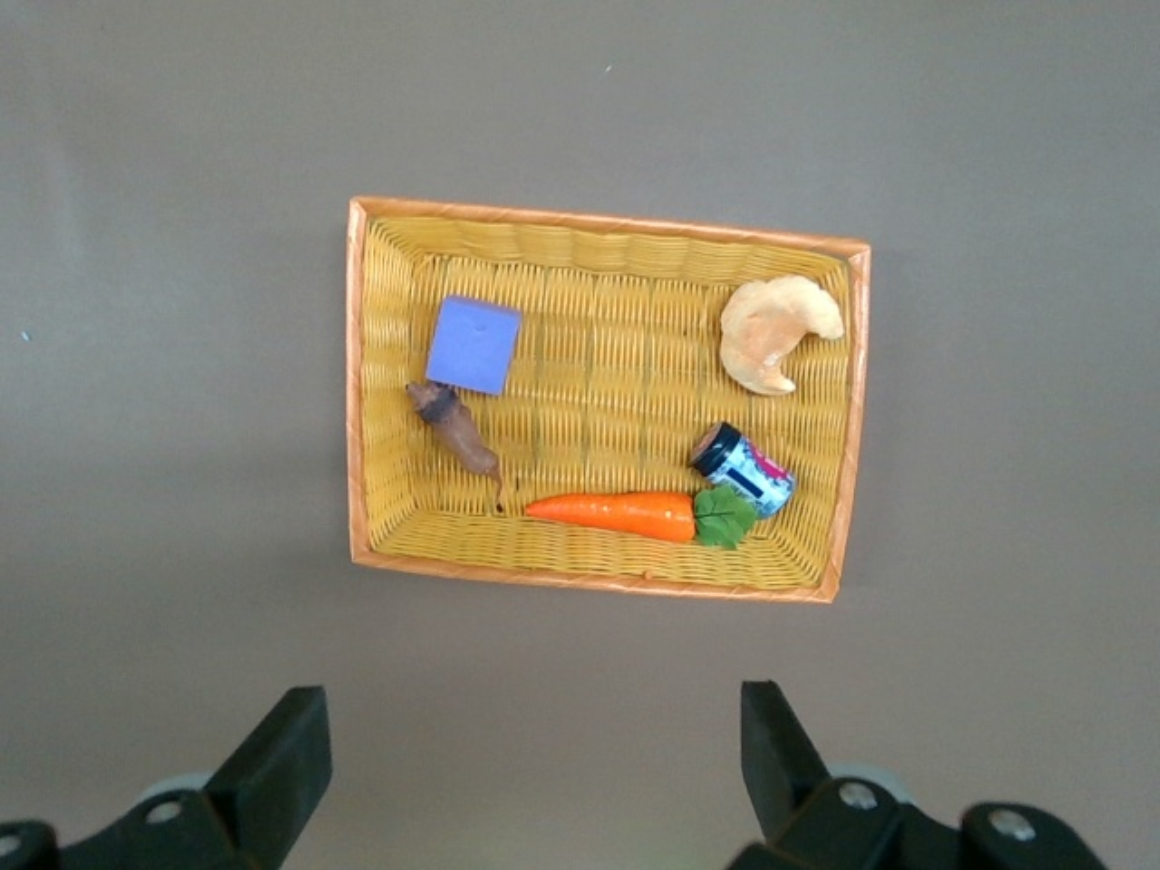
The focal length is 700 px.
Question: If only a small saucer is free to put one down on, which would fit on it less easily, the yellow wicker tray located at (618, 381) or the purple cube located at (473, 345)?
Answer: the yellow wicker tray

Question: If the carrot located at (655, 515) were packed so it is in the same image column as the purple cube located at (473, 345), would that mean pushing it left?
Answer: yes

Question: If the picture were rotated 270 degrees clockwise, would the purple cube located at (473, 345) appear below or above the carrot?
Answer: below

Question: If your backpack had only a little room left, which would be easier to squeeze in: the yellow wicker tray located at (618, 381) or the purple cube located at (473, 345)?
Answer: the purple cube

